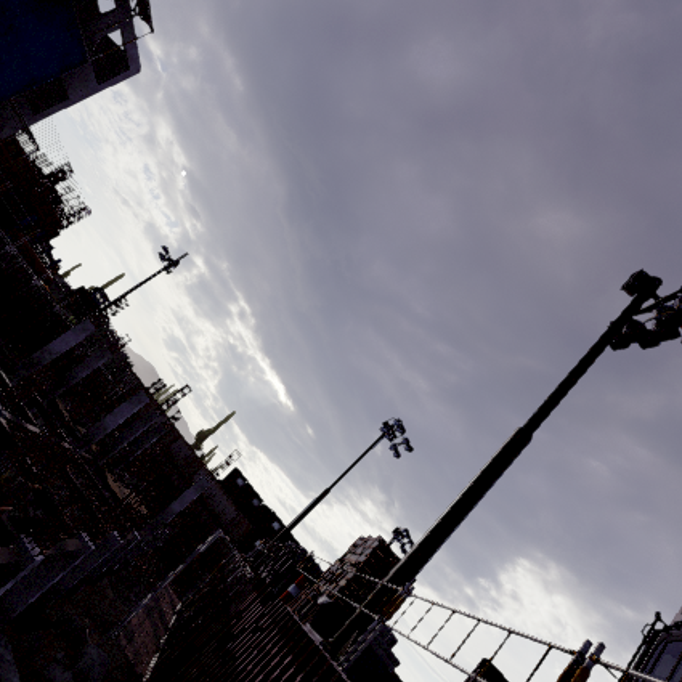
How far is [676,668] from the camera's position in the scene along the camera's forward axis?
822 cm

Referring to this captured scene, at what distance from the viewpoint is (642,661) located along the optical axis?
9.17 m

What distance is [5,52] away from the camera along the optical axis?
19.7 metres

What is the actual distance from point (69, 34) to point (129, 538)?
911 inches

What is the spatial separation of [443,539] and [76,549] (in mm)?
9987

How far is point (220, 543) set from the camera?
5221 cm

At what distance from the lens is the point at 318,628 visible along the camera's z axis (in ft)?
40.3

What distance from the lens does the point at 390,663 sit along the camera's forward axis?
79.0 feet

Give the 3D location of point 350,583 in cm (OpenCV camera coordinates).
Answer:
(10, 553, 1296)

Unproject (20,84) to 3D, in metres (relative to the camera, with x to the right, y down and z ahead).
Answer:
(-15.25, -12.16, 21.45)

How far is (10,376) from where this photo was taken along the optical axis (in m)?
24.8

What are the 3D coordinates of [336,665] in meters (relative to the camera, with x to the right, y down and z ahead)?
(-0.14, 4.07, 7.22)

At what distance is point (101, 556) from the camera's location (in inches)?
758

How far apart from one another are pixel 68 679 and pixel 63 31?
83.1ft

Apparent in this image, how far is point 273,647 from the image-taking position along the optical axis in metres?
9.04

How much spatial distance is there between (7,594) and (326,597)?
346 inches
